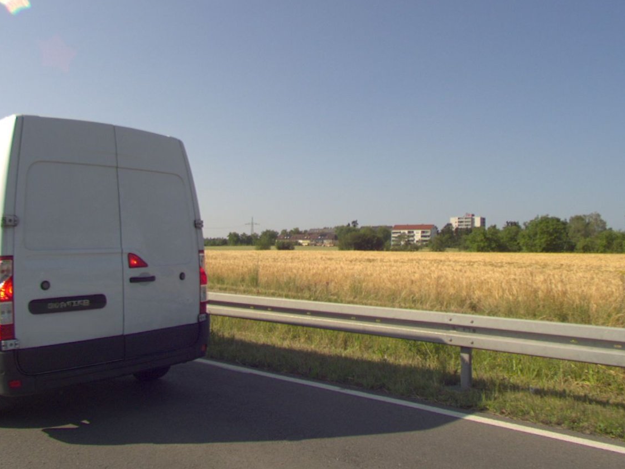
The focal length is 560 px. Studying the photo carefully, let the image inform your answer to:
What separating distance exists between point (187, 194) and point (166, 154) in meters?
0.27

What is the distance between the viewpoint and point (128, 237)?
3.22 metres

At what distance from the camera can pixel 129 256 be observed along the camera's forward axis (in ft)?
10.6

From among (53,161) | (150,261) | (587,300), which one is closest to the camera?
(150,261)

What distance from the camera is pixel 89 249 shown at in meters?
3.16

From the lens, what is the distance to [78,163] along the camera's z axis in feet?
11.0

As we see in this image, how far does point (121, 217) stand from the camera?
319cm

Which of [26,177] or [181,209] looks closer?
[181,209]

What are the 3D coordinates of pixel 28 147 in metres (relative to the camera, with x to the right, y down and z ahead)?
(-1.95, -0.58, 3.76)

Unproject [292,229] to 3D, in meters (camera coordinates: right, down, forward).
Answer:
(-0.16, -0.03, 4.38)

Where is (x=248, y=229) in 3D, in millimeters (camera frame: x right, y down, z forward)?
(-460, -32, 3947)

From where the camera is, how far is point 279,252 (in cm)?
416

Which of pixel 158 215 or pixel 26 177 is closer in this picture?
pixel 158 215

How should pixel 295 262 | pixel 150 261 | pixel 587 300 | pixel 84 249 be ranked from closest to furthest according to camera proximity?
1. pixel 84 249
2. pixel 150 261
3. pixel 295 262
4. pixel 587 300

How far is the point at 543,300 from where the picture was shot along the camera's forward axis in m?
12.9

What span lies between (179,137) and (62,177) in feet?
2.56

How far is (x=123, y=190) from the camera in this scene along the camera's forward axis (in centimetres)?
324

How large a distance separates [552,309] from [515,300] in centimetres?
91

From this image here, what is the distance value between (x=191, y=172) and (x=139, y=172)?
14.2 inches

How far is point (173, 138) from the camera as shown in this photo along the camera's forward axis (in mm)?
3492

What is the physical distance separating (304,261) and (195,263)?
110 cm

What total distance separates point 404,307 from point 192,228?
3097mm

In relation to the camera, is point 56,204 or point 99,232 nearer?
point 99,232
